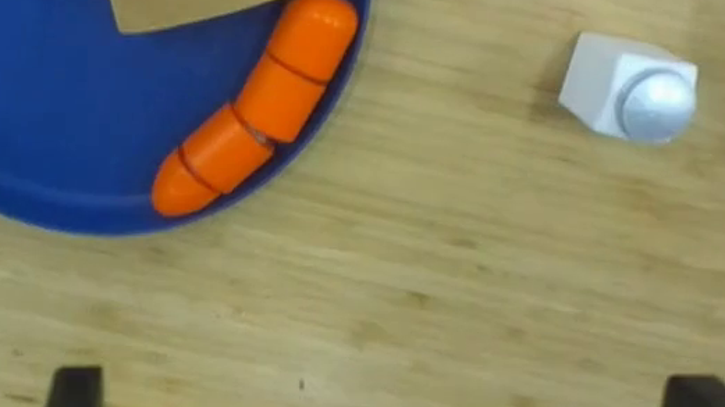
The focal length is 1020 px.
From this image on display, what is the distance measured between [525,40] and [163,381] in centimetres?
26.2

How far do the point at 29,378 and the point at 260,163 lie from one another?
0.190 m

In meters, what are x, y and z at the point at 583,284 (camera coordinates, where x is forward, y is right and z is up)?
(0.568, 0.116, -0.044)

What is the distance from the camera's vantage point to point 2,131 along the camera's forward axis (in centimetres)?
48.8

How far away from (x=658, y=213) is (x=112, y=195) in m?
0.281

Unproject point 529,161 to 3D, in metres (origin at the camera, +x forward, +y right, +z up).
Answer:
(0.535, 0.082, 0.020)

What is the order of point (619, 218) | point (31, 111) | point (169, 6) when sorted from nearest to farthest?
point (169, 6) < point (31, 111) < point (619, 218)

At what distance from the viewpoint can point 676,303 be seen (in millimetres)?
581

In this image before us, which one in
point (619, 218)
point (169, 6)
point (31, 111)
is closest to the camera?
point (169, 6)

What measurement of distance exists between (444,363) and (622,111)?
0.186 meters

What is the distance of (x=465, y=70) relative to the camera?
511 mm

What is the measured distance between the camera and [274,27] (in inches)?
19.12

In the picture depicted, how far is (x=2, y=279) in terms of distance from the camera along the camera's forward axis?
52.4cm

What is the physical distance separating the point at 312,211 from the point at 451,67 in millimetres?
99

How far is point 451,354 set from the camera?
0.577 meters

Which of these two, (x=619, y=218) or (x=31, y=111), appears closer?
(x=31, y=111)

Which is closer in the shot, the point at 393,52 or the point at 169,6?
the point at 169,6

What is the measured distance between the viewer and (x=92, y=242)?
0.522 metres

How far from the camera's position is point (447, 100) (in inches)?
20.34

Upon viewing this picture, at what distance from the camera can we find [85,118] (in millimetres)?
492

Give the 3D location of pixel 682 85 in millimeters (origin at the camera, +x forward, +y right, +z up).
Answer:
(456, 130, 48)

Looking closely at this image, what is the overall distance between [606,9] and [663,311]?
0.173m
